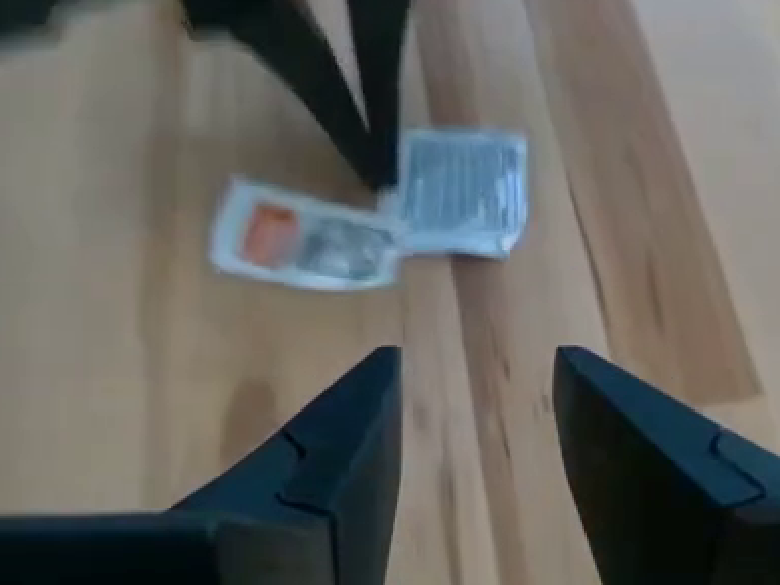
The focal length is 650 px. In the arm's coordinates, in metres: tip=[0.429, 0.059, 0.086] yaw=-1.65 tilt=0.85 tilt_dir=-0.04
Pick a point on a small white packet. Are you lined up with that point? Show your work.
Small white packet: pixel (299, 241)
Going straight down, the gripper lands at: (474, 466)
Gap right in the picture ≈ -0.056 m
Gap up in the picture ≈ 0.071 m
Picture right, in the arm's axes = (cos(yaw), sin(yaw)) = (cos(-1.65), sin(-1.65)) = (-0.079, -0.997)
Picture up, in the arm's axes = (-sin(yaw), cos(yaw)) = (0.997, -0.079)
Move = gap right × picture right + gap up × picture up = -0.056 × (-0.079, -0.997) + 0.071 × (0.997, -0.079) = (0.075, 0.050) m
Goal = tip + move = (0.429, 0.059) + (0.075, 0.050) = (0.504, 0.109) m
Distance to move = √(0.075² + 0.050²) = 0.090 m
Lined up (within 0.02 m)? 0.090 ≥ 0.02, so no
